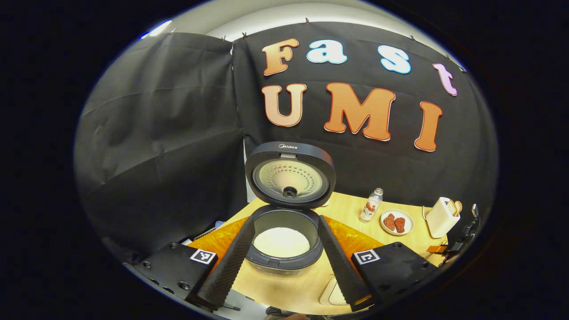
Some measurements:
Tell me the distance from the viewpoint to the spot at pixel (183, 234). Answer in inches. 27.6 in
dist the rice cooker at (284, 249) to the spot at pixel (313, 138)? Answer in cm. 67.3 cm
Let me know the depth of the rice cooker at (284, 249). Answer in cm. 37.8 cm
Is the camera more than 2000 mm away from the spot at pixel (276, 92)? no
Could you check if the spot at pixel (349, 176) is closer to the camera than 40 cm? no
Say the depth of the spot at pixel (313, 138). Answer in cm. 81.7 cm
